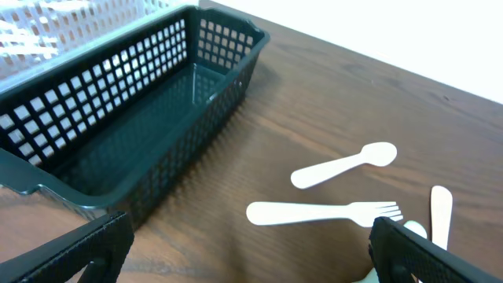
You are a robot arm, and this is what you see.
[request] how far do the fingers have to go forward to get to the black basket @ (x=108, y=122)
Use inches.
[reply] 7.5
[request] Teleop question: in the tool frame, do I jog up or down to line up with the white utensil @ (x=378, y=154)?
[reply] down
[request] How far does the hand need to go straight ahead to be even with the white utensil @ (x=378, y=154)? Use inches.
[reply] 9.0
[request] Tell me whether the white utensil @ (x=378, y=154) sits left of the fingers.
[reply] No.
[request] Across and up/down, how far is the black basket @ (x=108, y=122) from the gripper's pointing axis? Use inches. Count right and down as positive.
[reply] -6.2, 1.1
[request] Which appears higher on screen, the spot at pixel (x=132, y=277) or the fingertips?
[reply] The fingertips.
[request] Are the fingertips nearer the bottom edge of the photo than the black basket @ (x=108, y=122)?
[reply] Yes.
